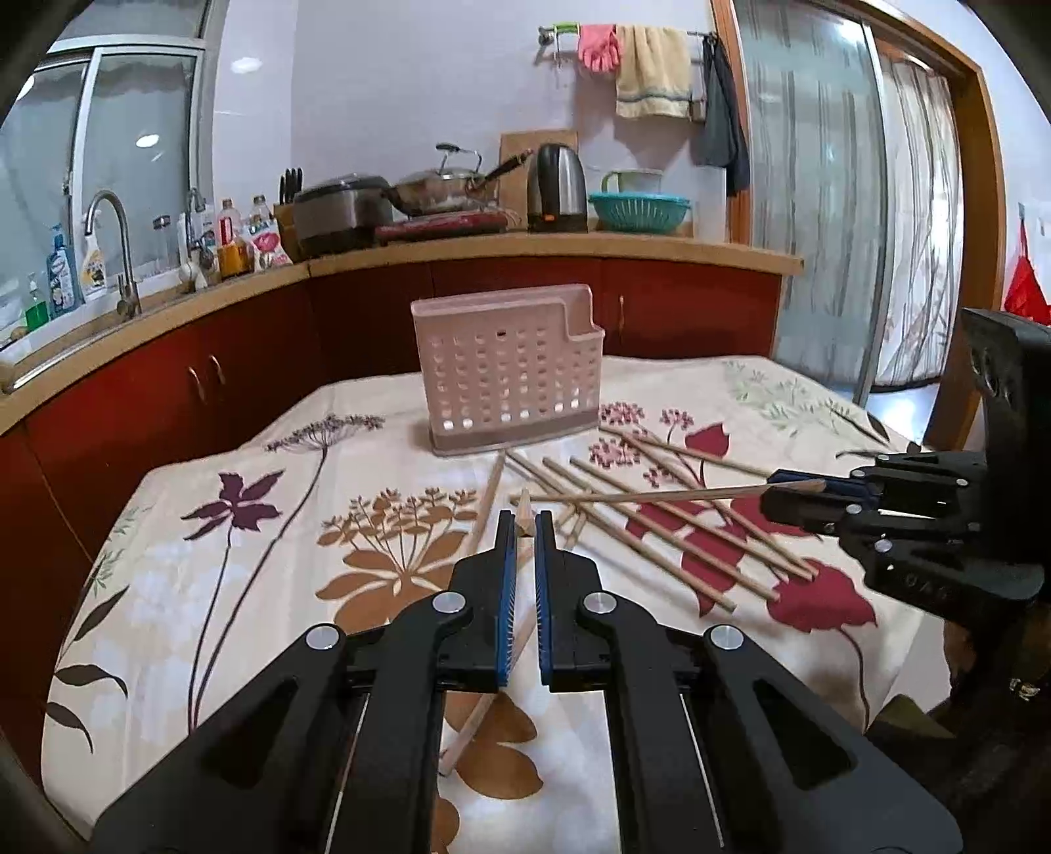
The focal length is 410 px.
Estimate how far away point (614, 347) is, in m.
0.809
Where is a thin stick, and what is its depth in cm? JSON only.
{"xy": [648, 440], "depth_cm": 40.8}
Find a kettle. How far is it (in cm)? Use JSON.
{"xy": [556, 191], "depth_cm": 80.8}
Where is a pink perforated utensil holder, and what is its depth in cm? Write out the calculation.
Pixel: (512, 362)
Edges: (424, 379), (602, 354)
Size in the image = √((602 - 424)² + (379 - 354)²) = 180 px
True size ≈ 17.8 cm
Distance from the camera = focal length · true size / size in the image = 410 · 17.8 / 180 = 40.5 cm
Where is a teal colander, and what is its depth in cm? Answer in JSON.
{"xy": [622, 211], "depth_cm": 92.8}
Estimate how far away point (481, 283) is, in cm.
80.0
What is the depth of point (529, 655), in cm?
20.8
